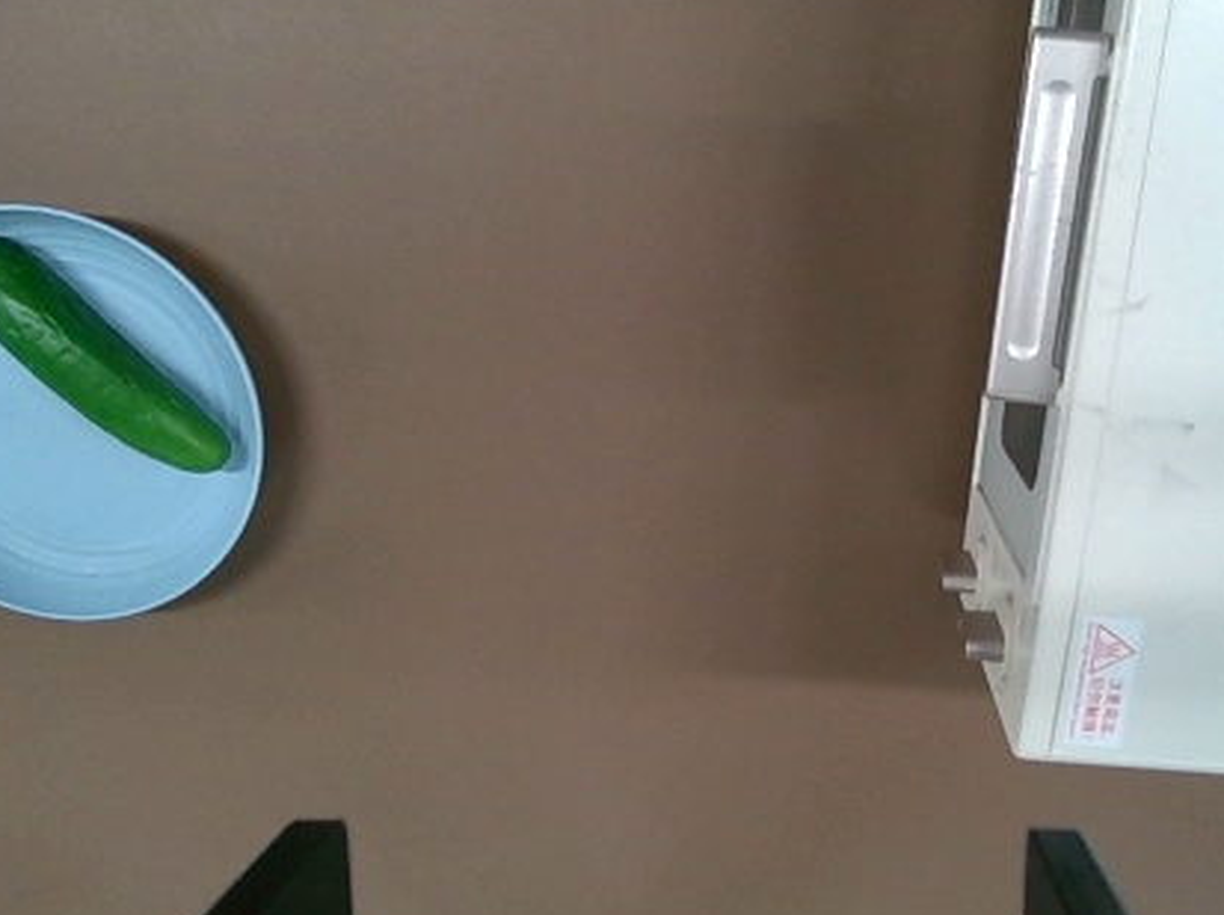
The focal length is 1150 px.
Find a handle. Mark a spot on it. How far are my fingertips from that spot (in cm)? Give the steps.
Where the fingertips would meet: at (709, 828), depth ≈ 15.5 cm
Handle: at (1068, 63), depth ≈ 39.7 cm
Ahead = object depth − fingertip depth = 39.7 − 15.5 = 24.2 cm
Right of the fingertips ≈ 11.0 cm
Down from the fingertips ≈ -18.4 cm
Distance = √(ahead² + right² + down²) = √(24.2² + 11.0² + (-18.4)²) = 32.3 cm
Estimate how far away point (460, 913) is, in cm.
71.2
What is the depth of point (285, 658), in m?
0.66
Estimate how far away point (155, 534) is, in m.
0.63
